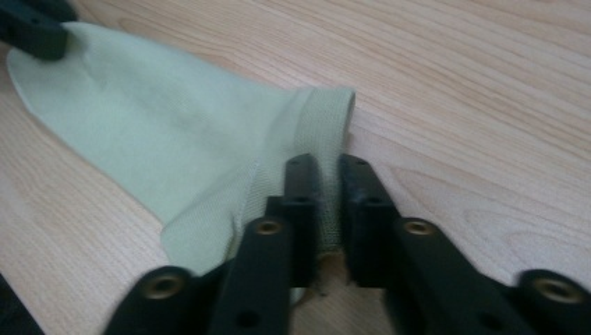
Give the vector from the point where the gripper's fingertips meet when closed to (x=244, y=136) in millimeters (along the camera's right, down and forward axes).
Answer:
(-28, -19, 5)

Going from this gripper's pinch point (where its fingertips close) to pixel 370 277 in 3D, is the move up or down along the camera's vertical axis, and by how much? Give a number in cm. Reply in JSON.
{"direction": "down", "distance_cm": 2.1}

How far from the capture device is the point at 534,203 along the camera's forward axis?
11.2cm

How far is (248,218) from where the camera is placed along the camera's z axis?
96 millimetres

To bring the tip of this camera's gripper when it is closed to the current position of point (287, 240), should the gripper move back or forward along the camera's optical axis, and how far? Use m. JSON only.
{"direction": "back", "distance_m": 0.047}

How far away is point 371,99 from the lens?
0.140 m

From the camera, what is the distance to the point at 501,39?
0.148 meters

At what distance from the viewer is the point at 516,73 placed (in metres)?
0.138

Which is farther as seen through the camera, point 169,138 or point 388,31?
point 388,31

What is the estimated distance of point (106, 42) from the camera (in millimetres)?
145

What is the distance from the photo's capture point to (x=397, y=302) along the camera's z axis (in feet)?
0.221

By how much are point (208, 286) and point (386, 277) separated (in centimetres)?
4.2

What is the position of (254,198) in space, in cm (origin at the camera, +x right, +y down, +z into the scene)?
(-1.3, 1.0, 9.9)

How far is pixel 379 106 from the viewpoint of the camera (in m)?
0.138

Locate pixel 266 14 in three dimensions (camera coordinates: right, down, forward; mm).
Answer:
(-16, -88, 175)

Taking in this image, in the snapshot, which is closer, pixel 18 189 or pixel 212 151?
pixel 212 151

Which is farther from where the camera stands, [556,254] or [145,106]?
[145,106]

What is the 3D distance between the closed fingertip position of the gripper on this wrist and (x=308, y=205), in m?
0.038

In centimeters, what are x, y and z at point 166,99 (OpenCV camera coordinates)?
(-5.7, -3.0, 13.4)

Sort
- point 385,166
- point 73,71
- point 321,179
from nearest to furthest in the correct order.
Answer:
1. point 321,179
2. point 385,166
3. point 73,71

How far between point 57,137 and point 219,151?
9.2 cm

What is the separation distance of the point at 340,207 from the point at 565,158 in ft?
0.319

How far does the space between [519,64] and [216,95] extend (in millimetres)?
140

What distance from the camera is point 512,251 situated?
0.105m

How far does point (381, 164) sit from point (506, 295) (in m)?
0.073

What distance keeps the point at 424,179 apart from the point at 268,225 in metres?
0.075

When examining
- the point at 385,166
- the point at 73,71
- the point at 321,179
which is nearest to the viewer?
the point at 321,179
